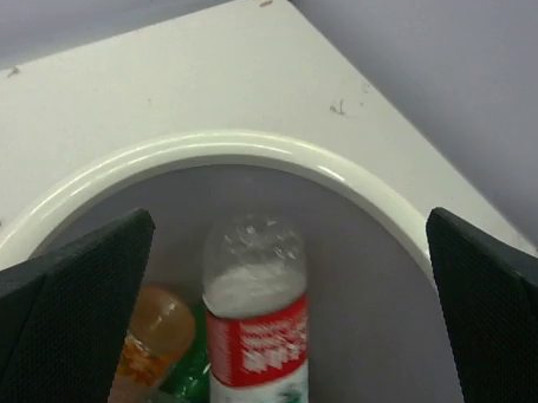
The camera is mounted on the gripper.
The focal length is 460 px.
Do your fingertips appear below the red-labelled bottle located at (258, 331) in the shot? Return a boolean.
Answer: False
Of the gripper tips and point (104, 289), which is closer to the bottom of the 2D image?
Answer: Point (104, 289)
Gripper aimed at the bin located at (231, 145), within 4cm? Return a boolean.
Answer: False
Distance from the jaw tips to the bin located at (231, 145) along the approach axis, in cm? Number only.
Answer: 10.2
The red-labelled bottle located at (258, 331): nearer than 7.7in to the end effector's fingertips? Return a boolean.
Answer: True
